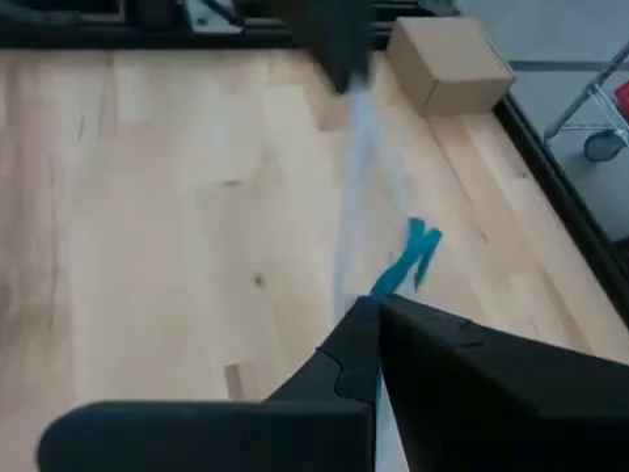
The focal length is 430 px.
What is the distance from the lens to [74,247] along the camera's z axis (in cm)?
31.9

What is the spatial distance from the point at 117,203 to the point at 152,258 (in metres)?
0.057

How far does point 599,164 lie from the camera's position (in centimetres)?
160.3

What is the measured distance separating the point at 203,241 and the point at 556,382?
0.315 m

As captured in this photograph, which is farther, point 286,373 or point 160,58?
point 160,58

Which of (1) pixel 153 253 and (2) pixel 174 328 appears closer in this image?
(2) pixel 174 328

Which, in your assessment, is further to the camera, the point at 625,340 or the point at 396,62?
the point at 396,62

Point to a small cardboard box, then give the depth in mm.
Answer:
(447, 66), 445 mm

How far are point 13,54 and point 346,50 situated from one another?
412 millimetres

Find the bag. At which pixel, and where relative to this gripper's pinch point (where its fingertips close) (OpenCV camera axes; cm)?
[361, 197], offset (2.8, -5.5, 28.6)

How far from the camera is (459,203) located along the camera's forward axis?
41.5 centimetres

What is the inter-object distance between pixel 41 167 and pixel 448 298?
35.0 cm

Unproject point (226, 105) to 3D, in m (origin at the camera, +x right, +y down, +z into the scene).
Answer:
(-0.086, -0.127, 0.419)

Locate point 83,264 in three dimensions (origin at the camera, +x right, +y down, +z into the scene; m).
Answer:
(-0.167, 0.020, 0.314)

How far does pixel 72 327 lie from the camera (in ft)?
0.955

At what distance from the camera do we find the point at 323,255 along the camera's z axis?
355 millimetres

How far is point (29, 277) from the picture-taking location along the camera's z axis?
11.90 inches

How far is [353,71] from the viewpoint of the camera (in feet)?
0.399

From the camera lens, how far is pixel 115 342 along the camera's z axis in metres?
0.291
